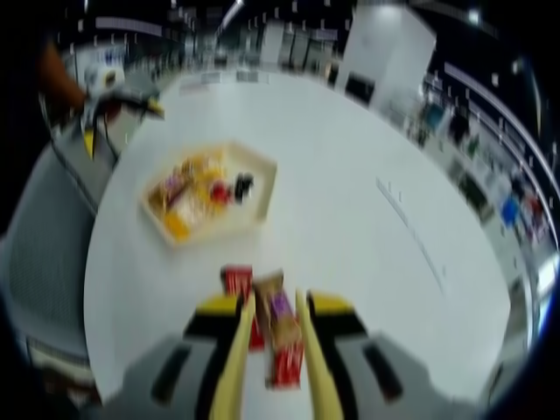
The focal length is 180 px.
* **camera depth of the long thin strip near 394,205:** 339 millimeters
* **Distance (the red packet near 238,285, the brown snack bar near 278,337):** 70 millimeters
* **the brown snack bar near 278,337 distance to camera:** 151 millimeters
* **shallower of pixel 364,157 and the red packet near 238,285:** the red packet near 238,285
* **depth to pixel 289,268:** 221 millimeters
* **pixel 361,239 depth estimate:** 267 millimeters
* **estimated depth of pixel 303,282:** 211 millimeters
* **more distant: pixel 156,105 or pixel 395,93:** pixel 395,93
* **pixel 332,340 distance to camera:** 61 millimeters
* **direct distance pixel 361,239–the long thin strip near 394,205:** 151 millimeters
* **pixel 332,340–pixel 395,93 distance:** 3171 millimeters
